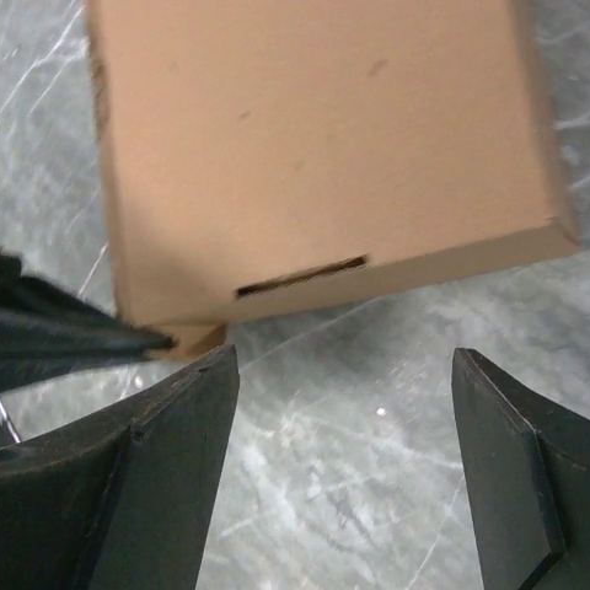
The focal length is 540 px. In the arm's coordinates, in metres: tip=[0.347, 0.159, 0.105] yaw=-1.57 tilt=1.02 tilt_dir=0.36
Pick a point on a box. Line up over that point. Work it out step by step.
Box: at (332, 171)
Going straight down, the gripper lands at: (460, 346)
Offset right in the picture ≈ -0.022 m
Offset up in the picture ≈ 0.063 m
Picture right, in the arm's axes = (cos(yaw), sin(yaw)) = (cos(-1.57), sin(-1.57)) = (0.001, -1.000)
Picture up, in the arm's axes = (-sin(yaw), cos(yaw)) = (1.000, 0.001)
Move = offset right × picture right + offset up × picture up = -0.022 × (0.001, -1.000) + 0.063 × (1.000, 0.001) = (0.063, 0.022) m
Goal = tip + move = (0.347, 0.159) + (0.063, 0.022) = (0.410, 0.181) m
Distance to move = √(0.063² + 0.022²) = 0.067 m
Lined up before moving (within 0.02 m)? 0.067 ≥ 0.02, so no
